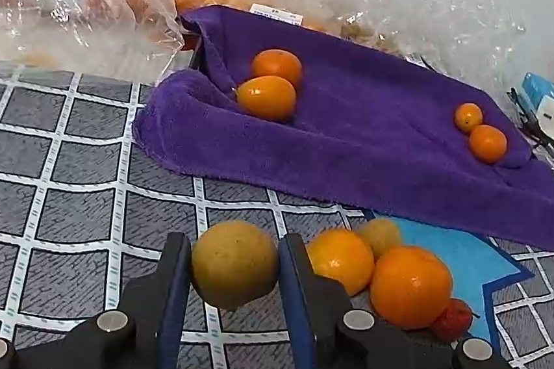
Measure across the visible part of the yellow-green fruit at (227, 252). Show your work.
True span ≈ 2.4 cm
Opposite edges: (214, 224), (251, 301)
Span in the image = √((251 - 214)² + (301 - 224)²) = 85 px
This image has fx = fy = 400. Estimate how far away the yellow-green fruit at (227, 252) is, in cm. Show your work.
Distance = focal length × true span / span in the image = 400 × 2.4 / 85 = 11.3 cm
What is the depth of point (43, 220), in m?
0.169
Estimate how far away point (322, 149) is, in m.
0.216
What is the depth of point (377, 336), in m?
0.071
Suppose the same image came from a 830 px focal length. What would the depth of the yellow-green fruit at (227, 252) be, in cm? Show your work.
Distance = focal length × true span / span in the image = 830 × 2.4 / 85 = 23.4 cm
